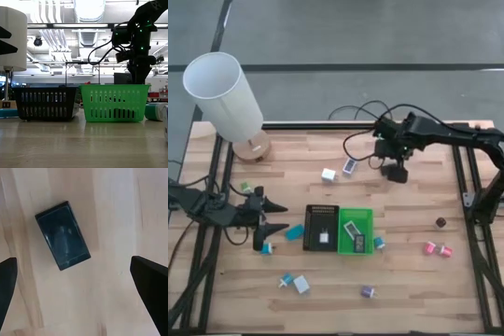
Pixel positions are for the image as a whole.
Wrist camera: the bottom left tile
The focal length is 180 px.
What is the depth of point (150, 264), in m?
0.092
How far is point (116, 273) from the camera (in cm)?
20.4
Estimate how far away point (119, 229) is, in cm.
19.3
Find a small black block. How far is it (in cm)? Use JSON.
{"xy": [63, 236], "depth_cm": 16.9}
